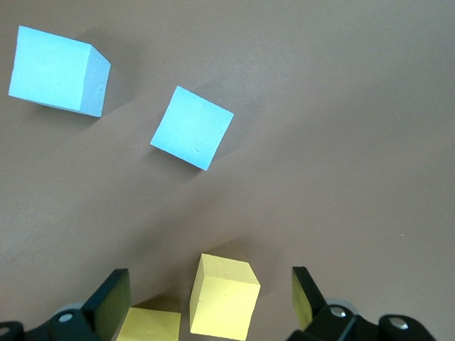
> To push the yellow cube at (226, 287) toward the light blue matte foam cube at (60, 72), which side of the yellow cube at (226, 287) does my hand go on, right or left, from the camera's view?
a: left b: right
b
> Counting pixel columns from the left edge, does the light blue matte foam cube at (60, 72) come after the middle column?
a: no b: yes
a
